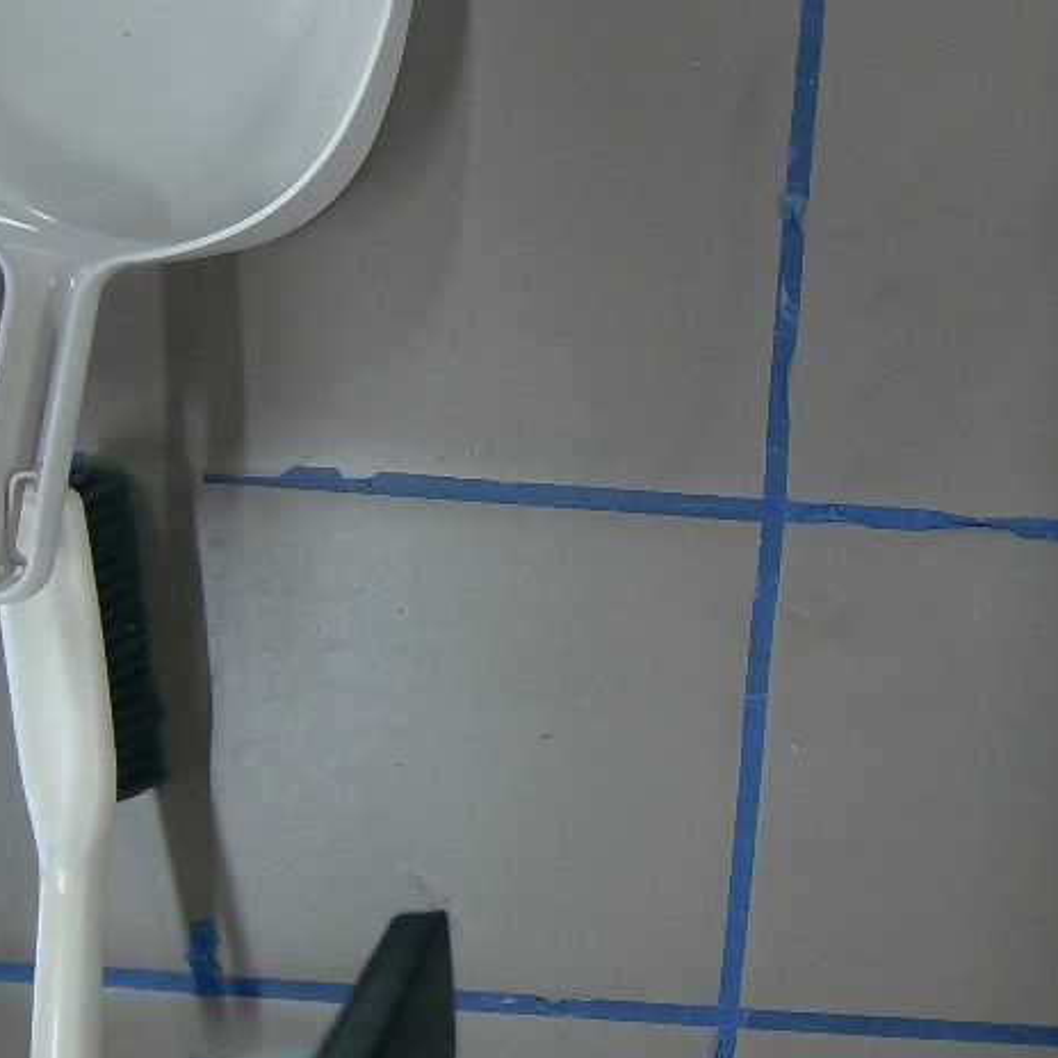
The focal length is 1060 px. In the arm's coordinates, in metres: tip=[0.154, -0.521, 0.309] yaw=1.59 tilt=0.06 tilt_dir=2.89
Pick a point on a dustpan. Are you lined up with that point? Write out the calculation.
Dustpan: pixel (131, 131)
Where the gripper would land: (706, 636)
Offset right in the picture: about -0.235 m
Offset up in the picture: about 0.220 m
Picture right, in the arm's axes = (cos(yaw), sin(yaw)) = (cos(1.59), sin(1.59)) = (-0.019, 1.000)
Picture up, in the arm's axes = (-sin(yaw), cos(yaw)) = (-1.000, -0.019)
Move = offset right * picture right + offset up * picture up = -0.235 * (-0.019, 1.000) + 0.220 * (-1.000, -0.019) = (-0.216, -0.239) m
Goal = tip + move = (0.154, -0.521) + (-0.216, -0.239) = (-0.062, -0.760) m
Distance to move = sqrt((-0.216)^2 + (-0.239)^2) = 0.322 m
Lined up (within 0.02 m)? 0.322 >= 0.02, so no
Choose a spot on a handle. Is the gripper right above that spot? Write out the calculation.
Handle: pixel (51, 295)
Where the gripper would land: (706, 636)
Offset right in the picture: about -0.238 m
Offset up in the picture: about 0.142 m
Picture right, in the arm's axes = (cos(yaw), sin(yaw)) = (cos(1.59), sin(1.59)) = (-0.019, 1.000)
Picture up, in the arm's axes = (-sin(yaw), cos(yaw)) = (-1.000, -0.019)
Move = offset right * picture right + offset up * picture up = -0.238 * (-0.019, 1.000) + 0.142 * (-1.000, -0.019) = (-0.137, -0.241) m
Goal = tip + move = (0.154, -0.521) + (-0.137, -0.241) = (0.017, -0.762) m
Distance to move = sqrt((-0.137)^2 + (-0.241)^2) = 0.277 m
Lined up (within 0.02 m)? 0.277 >= 0.02, so no
